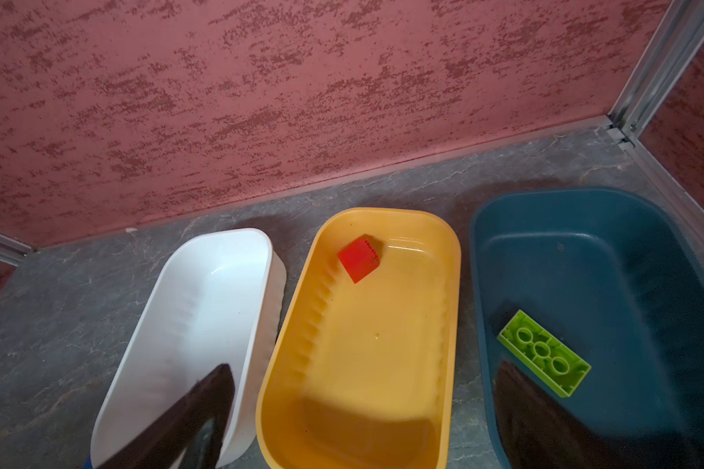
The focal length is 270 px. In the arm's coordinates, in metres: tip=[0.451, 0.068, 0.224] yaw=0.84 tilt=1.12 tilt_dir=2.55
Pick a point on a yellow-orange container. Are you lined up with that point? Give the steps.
Yellow-orange container: at (354, 403)
Going straight down, the gripper lands at: (416, 415)
Offset right in the picture ≈ -0.060 m
Offset up in the picture ≈ 0.010 m
Picture right, in the arm's axes = (cos(yaw), sin(yaw)) = (cos(0.84), sin(0.84)) = (0.667, 0.745)
Picture up, in the arm's axes = (-sin(yaw), cos(yaw)) = (-0.745, 0.667)
Move = offset right * picture right + offset up * picture up = -0.060 * (0.667, 0.745) + 0.010 * (-0.745, 0.667) = (-0.047, -0.038) m
Goal = tip + move = (0.451, 0.068) + (-0.047, -0.038) = (0.404, 0.030) m
Distance to move = sqrt((-0.047)^2 + (-0.038)^2) = 0.060 m
Lined up (within 0.02 m)? 0.060 >= 0.02, so no
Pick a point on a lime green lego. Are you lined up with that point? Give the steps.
Lime green lego: at (554, 362)
Going straight down, the gripper lands at: (416, 415)
Offset right in the picture ≈ 0.128 m
Offset up in the picture ≈ 0.033 m
Picture right, in the arm's axes = (cos(yaw), sin(yaw)) = (cos(0.84), sin(0.84)) = (0.667, 0.745)
Picture up, in the arm's axes = (-sin(yaw), cos(yaw)) = (-0.745, 0.667)
Move = offset right * picture right + offset up * picture up = 0.128 * (0.667, 0.745) + 0.033 * (-0.745, 0.667) = (0.061, 0.117) m
Goal = tip + move = (0.451, 0.068) + (0.061, 0.117) = (0.512, 0.185) m
Distance to move = sqrt(0.061^2 + 0.117^2) = 0.132 m
Lined up (within 0.02 m)? 0.132 >= 0.02, so no
